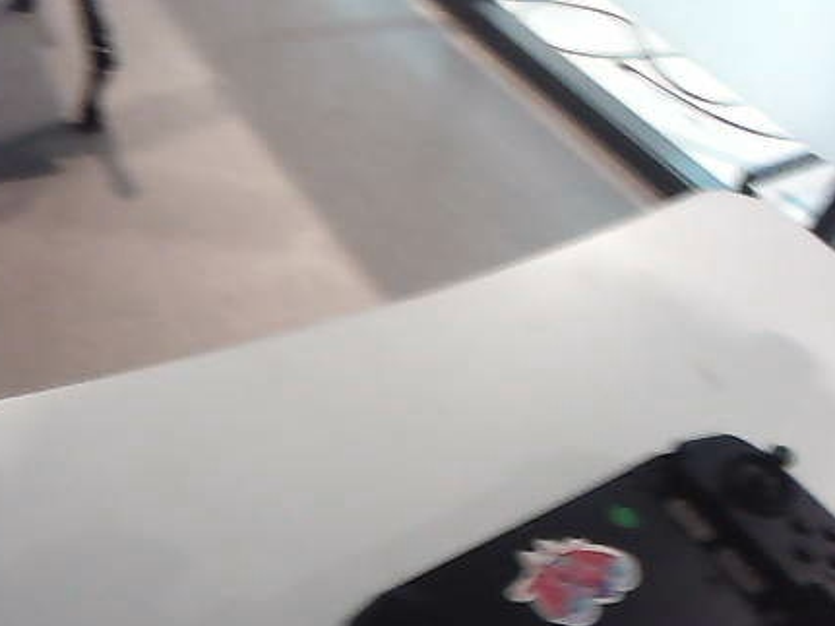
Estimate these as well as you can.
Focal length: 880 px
| the reddish sticker width (real) | 4.0 centimeters. |
| camera range to the reddish sticker | 33.1 centimeters. |
